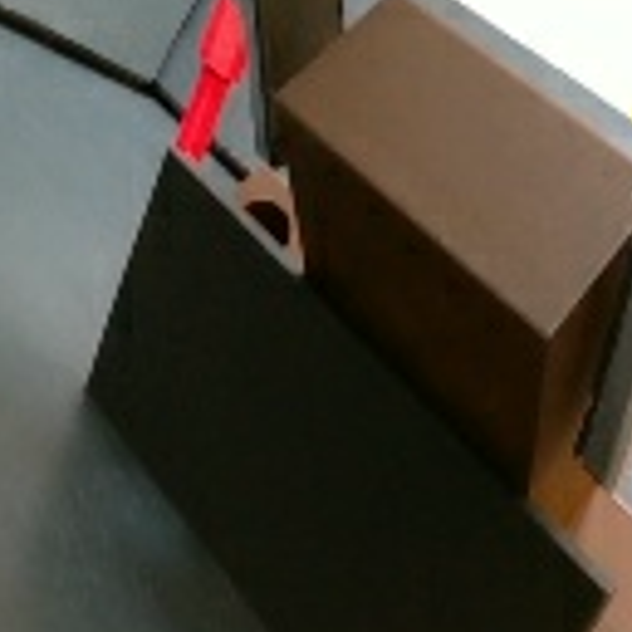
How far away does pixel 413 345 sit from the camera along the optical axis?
13.4 cm

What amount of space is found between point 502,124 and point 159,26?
442mm

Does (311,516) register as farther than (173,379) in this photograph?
No

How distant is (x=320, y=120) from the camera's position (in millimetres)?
132

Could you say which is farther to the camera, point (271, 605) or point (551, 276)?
point (271, 605)

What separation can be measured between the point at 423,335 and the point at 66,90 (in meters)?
0.323

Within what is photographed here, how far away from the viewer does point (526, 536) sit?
0.125m

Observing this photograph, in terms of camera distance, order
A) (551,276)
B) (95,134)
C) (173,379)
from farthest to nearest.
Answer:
(95,134) > (173,379) > (551,276)

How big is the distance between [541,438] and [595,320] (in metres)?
0.016

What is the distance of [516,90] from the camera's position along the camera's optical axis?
129mm

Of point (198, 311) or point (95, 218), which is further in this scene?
point (95, 218)

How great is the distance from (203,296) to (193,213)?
1.4 cm

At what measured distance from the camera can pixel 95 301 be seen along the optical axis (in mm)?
233

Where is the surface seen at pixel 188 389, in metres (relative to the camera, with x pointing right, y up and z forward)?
(-0.028, -0.012, 0.172)

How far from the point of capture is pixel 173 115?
0.526 metres

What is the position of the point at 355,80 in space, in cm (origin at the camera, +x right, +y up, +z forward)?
(0.7, 3.0, 13.5)

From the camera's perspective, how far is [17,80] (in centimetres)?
37.3

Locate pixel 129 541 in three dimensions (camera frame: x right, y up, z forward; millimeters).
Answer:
(-37, -34, 154)

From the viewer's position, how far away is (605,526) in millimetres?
163

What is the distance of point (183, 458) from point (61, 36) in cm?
34.5

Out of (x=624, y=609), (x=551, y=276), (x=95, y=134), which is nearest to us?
(x=551, y=276)

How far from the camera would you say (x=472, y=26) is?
533mm

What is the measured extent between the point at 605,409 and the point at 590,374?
1.2cm
